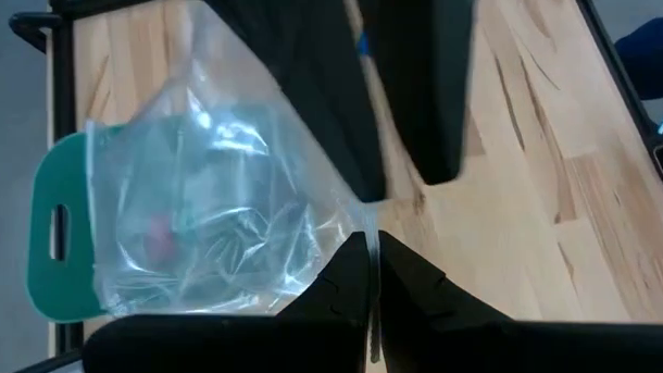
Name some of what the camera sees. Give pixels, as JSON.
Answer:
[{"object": "clear plastic bag", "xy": [194, 213]}]

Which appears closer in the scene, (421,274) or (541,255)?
(421,274)

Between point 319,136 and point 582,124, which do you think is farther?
point 582,124

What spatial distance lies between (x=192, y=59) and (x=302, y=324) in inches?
20.95

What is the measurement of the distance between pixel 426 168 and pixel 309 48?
0.040 meters

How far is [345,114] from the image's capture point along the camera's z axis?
0.241ft

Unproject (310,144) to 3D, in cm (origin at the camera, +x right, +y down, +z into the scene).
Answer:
(-2.5, -4.9, 41.2)

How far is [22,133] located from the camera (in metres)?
1.350

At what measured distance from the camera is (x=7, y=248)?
124.0cm

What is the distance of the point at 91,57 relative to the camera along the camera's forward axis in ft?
1.686

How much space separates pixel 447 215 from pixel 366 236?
1.183ft

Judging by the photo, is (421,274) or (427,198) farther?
(427,198)

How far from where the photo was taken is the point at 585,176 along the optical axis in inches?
16.96

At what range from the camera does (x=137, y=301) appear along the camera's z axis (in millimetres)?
350

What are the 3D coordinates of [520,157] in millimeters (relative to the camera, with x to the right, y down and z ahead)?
(238, -37, 444)

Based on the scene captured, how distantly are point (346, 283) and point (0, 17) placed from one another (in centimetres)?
215.6

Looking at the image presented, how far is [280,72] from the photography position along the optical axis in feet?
0.269

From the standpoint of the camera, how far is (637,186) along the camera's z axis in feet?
1.385
